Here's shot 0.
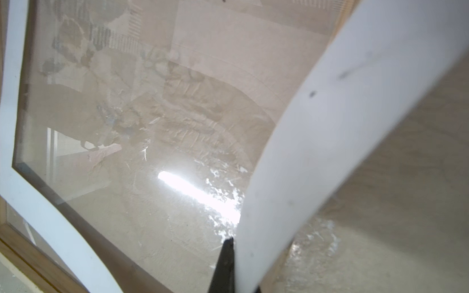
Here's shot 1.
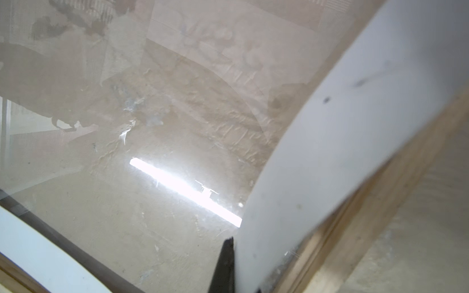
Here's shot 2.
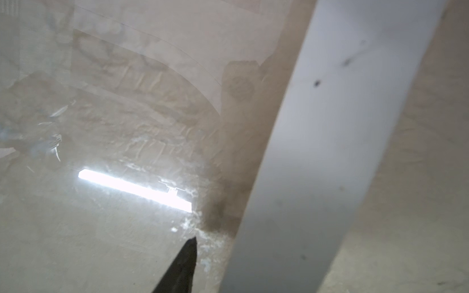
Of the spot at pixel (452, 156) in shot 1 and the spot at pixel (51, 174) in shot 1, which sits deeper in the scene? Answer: The spot at pixel (51, 174) in shot 1
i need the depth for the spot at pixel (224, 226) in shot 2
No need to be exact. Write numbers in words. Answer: One hundred seven millimetres
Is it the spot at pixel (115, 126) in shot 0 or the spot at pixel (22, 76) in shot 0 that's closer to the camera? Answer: The spot at pixel (115, 126) in shot 0
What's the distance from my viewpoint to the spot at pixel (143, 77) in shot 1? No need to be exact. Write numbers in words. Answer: One hundred twenty-four millimetres
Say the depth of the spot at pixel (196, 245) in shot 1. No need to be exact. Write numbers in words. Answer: One hundred forty millimetres
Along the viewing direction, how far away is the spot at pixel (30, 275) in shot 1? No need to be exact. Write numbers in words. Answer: One hundred eighty-three millimetres
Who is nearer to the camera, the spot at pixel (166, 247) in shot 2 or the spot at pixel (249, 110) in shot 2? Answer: The spot at pixel (249, 110) in shot 2
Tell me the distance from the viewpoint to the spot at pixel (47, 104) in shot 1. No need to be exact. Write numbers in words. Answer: One hundred forty-seven millimetres
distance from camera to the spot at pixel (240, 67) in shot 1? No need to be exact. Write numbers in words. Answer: One hundred nine millimetres
